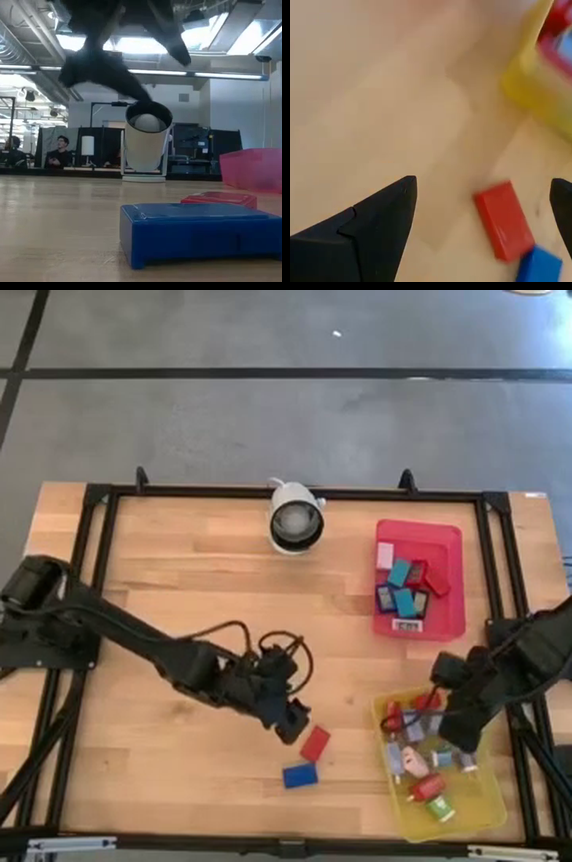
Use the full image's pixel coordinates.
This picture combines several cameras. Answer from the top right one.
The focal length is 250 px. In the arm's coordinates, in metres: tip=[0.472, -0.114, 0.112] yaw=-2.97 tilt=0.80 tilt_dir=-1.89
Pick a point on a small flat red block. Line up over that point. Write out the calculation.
Small flat red block: at (504, 218)
Spot straight below the gripper: (412, 208)
Error right in the picture ≈ 0.076 m
Error up in the picture ≈ -0.007 m
Picture right, in the arm's axes = (cos(yaw), sin(yaw)) = (cos(-2.97), sin(-2.97)) = (-0.985, -0.171)
Picture up, in the arm's axes = (-sin(yaw), cos(yaw)) = (0.171, -0.985)
Move = error right × picture right + error up × picture up = 0.076 × (-0.985, -0.171) + (-0.007) × (0.171, -0.985) = (-0.076, -0.006) m
New position = tip + move = (0.472, -0.114) + (-0.076, -0.006) = (0.396, -0.120) m
Length of the move = √((-0.076)² + (-0.006)²) = 0.076 m
Already lined up (within 0.02 m)? 0.076 ≥ 0.02, so no
